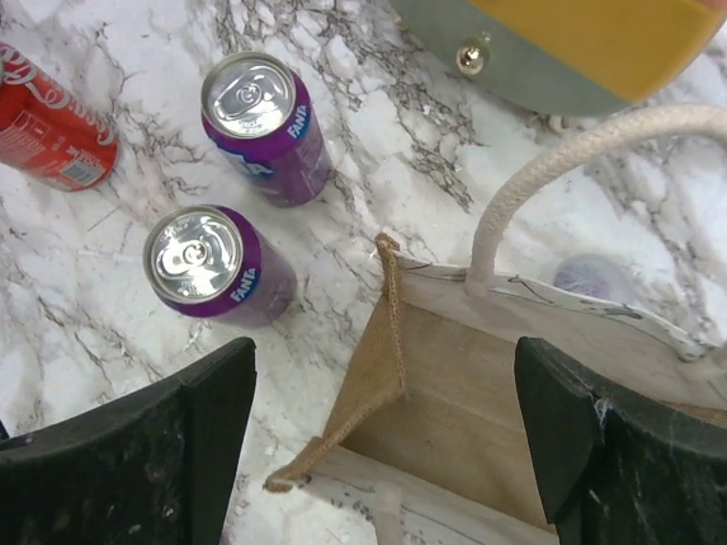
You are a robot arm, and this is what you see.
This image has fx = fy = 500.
(1) Looking at the picture, what's the actual width of the beverage at pixel x=260, y=122? Answer in meters. Leave out the unit.
Solution: 0.060
(2) How far does the beverage at pixel x=260, y=122 extend at its longest? Answer in meters. Leave out the unit.
Solution: 0.112
(3) depth from camera for the canvas bag at pixel x=426, y=405
Answer in meters. Leave out the unit.
Solution: 0.367
(4) Okay, the beverage at pixel x=260, y=122 versus the red can: which one's closer to the camera?
Solution: beverage
(5) Report the point-to-point distance between the red can at pixel x=55, y=139 and the beverage at pixel x=260, y=122. Answer in meters. Leave out the unit.
Solution: 0.154
